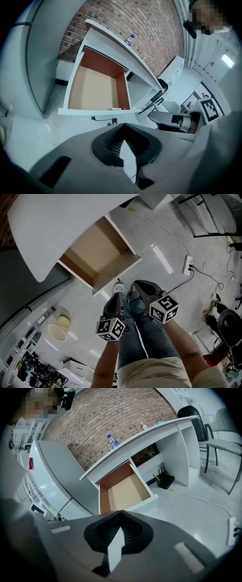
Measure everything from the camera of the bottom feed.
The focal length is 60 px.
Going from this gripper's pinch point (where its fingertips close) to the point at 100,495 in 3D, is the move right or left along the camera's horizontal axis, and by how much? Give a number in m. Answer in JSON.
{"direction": "left", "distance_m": 0.141}

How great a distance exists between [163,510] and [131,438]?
0.714m

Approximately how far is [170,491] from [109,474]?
2.510 ft

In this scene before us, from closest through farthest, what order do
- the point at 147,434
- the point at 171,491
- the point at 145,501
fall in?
the point at 145,501 → the point at 147,434 → the point at 171,491

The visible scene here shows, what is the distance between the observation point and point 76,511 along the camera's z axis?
417 millimetres

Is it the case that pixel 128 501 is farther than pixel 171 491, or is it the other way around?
pixel 171 491

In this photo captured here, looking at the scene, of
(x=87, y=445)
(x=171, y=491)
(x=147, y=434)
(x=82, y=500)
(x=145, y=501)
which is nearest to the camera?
(x=145, y=501)

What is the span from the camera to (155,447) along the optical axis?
2.451 feet

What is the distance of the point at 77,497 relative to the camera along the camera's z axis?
0.480m

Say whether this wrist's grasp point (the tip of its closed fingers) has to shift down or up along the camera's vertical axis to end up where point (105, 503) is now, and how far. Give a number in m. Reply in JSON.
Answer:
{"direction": "down", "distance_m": 0.092}

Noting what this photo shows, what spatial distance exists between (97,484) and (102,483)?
36 mm

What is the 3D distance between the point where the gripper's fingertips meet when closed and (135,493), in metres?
0.255

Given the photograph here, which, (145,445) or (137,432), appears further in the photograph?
(137,432)

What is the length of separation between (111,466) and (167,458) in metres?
0.748

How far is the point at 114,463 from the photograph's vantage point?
346 mm

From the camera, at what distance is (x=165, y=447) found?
1.765ft

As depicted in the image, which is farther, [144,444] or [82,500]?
[82,500]

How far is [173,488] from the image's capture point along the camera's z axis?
0.618 metres

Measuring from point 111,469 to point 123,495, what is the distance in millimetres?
186

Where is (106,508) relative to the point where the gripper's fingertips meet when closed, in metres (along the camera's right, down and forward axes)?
(-0.097, 0.117, 0.240)

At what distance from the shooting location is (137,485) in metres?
0.365

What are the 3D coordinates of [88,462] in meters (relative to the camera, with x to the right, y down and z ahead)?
(-0.551, -0.317, 0.808)

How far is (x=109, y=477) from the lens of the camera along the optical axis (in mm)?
395

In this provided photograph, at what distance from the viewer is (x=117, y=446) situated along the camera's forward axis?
0.832 feet

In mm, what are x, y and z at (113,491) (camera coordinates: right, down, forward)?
(-70, 72, 444)

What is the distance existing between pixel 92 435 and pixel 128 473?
0.821 m

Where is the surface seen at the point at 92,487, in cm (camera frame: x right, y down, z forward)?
(-44.4, 7.9, 77.8)
